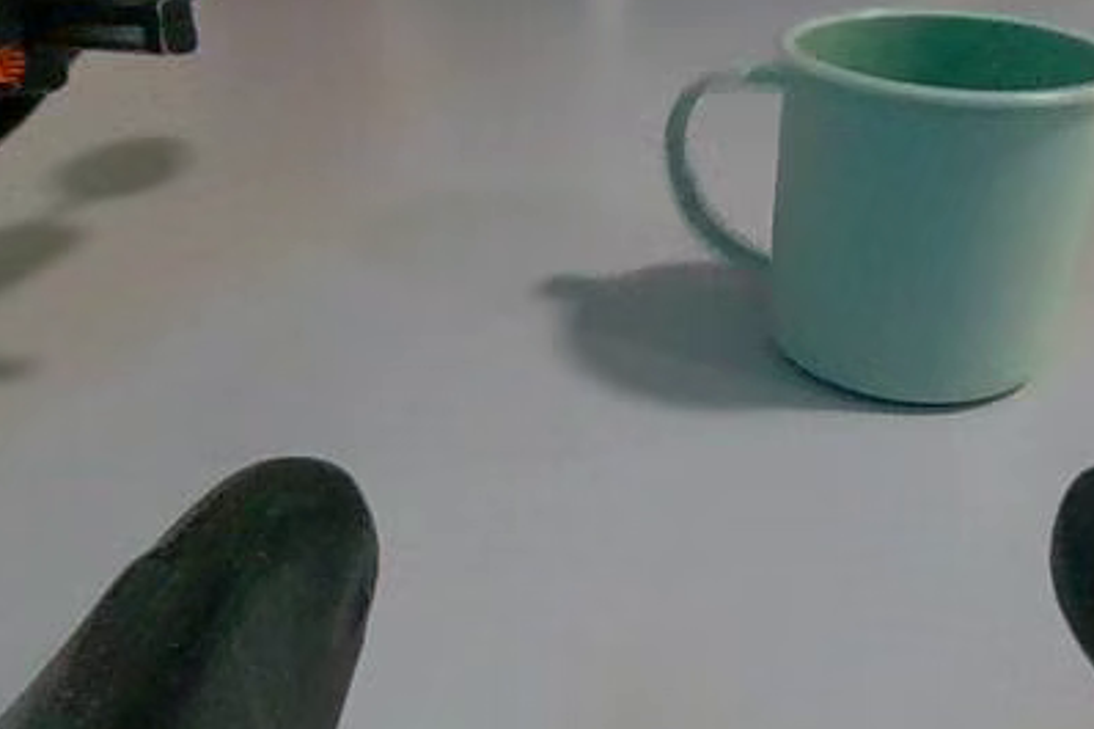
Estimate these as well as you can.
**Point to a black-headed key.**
Not in the image.

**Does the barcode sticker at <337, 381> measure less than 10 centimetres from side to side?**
Not in frame.

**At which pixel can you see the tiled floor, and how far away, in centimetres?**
Not in frame.

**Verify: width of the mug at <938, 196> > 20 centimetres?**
No.

